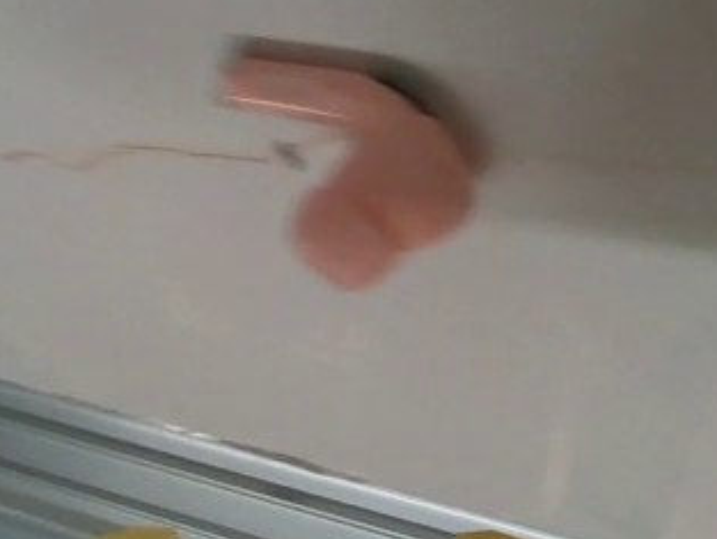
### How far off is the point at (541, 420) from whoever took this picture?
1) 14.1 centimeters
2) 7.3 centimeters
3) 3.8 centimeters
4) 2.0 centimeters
1

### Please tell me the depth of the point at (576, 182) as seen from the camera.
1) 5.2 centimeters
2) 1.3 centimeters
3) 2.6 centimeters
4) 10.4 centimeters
4

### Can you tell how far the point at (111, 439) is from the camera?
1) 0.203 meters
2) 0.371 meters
1

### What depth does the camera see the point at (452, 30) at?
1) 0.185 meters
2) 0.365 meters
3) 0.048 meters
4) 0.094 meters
4

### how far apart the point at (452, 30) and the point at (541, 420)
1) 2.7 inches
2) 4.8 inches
1

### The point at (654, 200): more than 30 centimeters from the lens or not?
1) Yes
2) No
2

